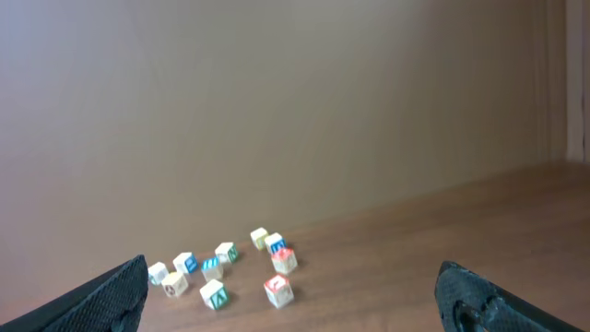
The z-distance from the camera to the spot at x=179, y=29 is 54.9 cm.
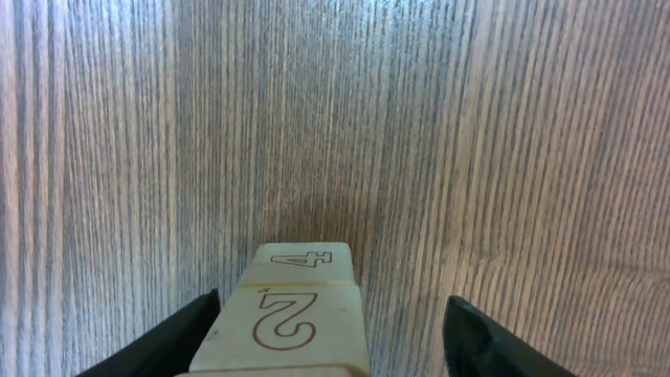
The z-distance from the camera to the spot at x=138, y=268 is 11.6 cm.
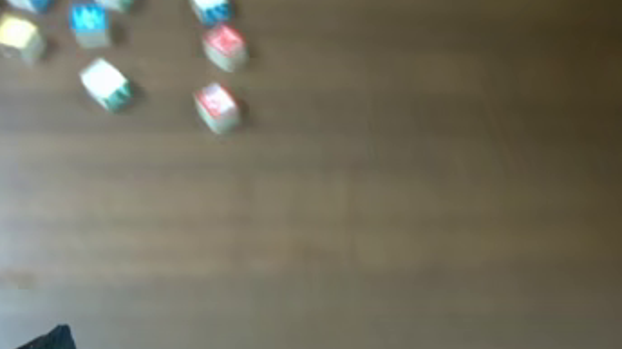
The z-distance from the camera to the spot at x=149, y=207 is 58.2 cm.
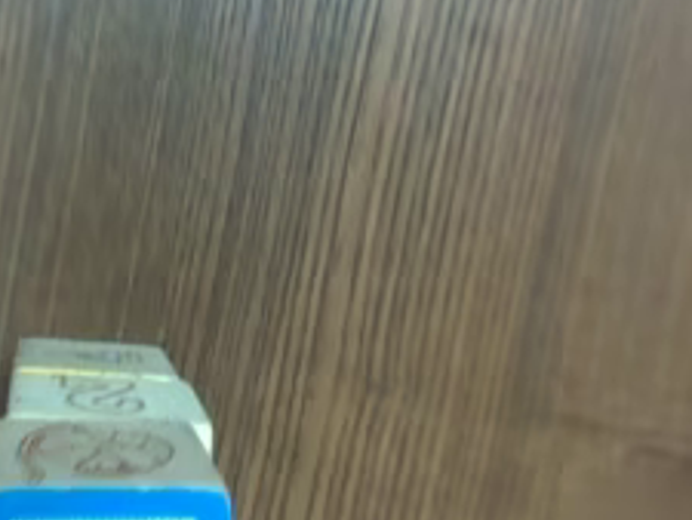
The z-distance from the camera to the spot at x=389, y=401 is 21.8 cm.
